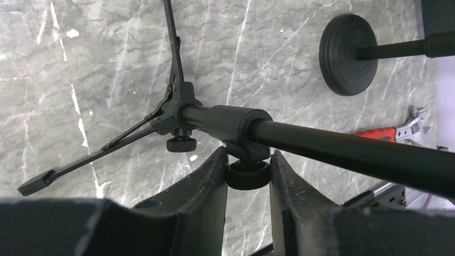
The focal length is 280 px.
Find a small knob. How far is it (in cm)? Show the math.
Position in the image: (181, 144)
Edges: (167, 144), (196, 144)
Span in pixels = 196 − 167 = 29 px
Physical span ≈ 2.1 cm
Distance from the camera = focal length × physical span / span in pixels = 280 × 2.1 / 29 = 20.3 cm
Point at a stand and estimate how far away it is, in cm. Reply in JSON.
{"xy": [349, 51], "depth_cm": 35.5}
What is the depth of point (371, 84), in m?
0.42
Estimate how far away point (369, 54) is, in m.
0.35
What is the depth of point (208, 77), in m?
0.27
